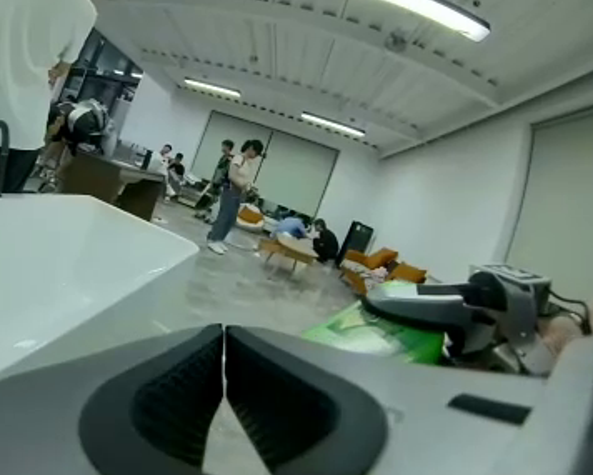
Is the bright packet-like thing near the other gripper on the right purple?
No, the packet-like thing near the gripper on the right is green.
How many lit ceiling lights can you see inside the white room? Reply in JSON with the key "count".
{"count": 3}
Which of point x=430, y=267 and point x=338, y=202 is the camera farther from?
point x=338, y=202
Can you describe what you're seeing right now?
I see a tilted view of a large white room with several people, some orange seats and a small table in the background, with dark gripper jaws at the bottom, a white surface on the left, and another gripper beside a green item on the right.
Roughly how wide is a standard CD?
A standard CD is about 12 centimetres across.
